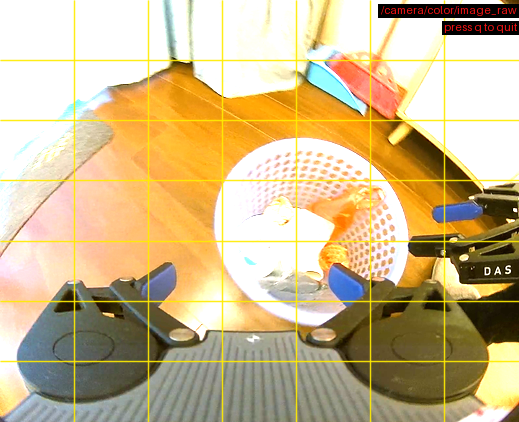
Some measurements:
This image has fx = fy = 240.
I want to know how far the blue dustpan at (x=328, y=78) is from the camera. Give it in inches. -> 26.7
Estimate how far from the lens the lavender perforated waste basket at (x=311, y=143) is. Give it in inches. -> 11.9
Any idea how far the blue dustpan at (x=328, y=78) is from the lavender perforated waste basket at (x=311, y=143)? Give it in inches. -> 21.2
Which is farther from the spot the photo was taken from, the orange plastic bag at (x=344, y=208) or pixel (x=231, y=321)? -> pixel (x=231, y=321)
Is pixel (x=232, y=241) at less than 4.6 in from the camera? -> Nope
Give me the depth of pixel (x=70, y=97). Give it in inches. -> 22.2
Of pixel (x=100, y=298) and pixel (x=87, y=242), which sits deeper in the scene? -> pixel (x=87, y=242)
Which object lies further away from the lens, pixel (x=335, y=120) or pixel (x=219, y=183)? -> pixel (x=335, y=120)
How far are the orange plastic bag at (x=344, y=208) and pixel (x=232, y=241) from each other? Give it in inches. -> 5.8
